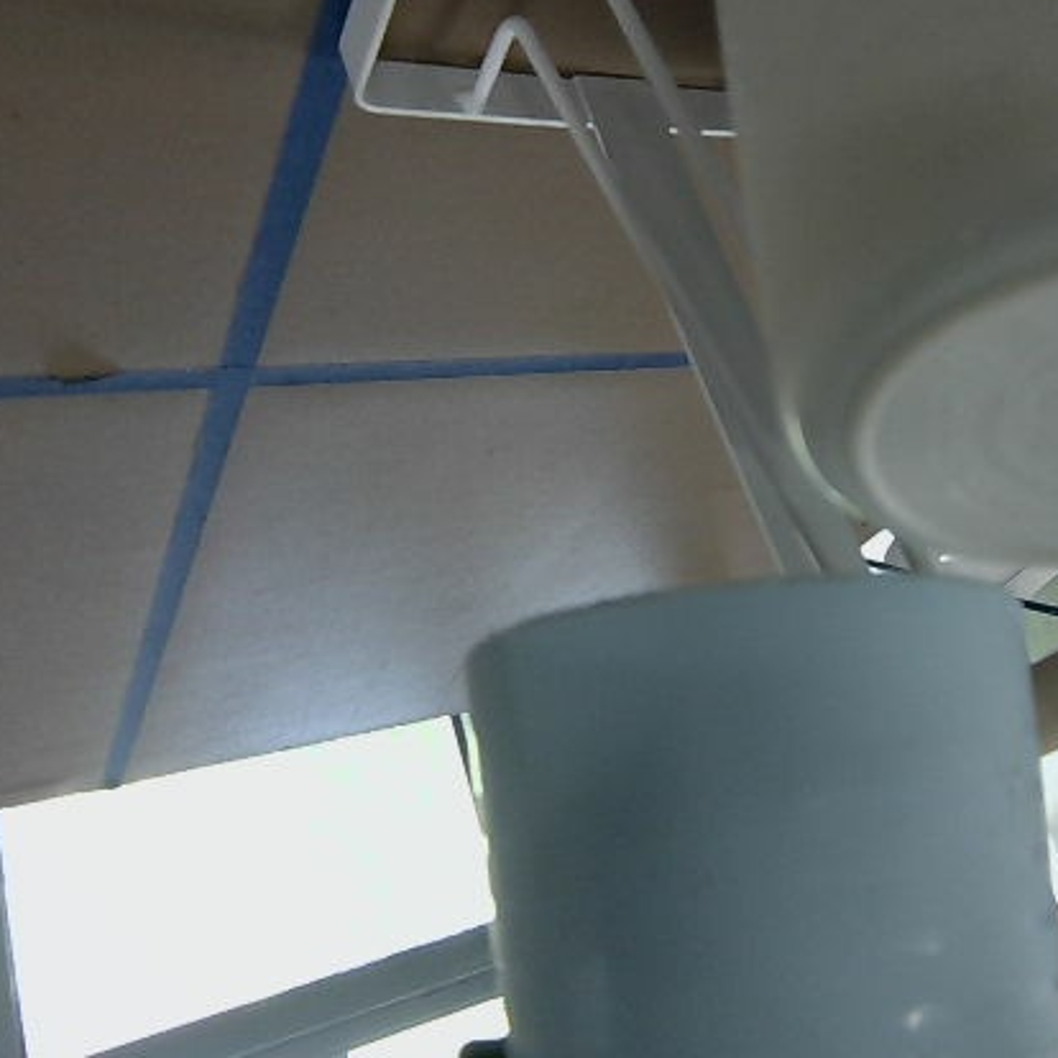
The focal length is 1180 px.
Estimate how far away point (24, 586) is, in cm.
40.0
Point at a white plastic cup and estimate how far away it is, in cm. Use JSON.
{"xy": [765, 790], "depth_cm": 9.7}
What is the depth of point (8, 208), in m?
0.250
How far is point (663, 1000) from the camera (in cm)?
9.5
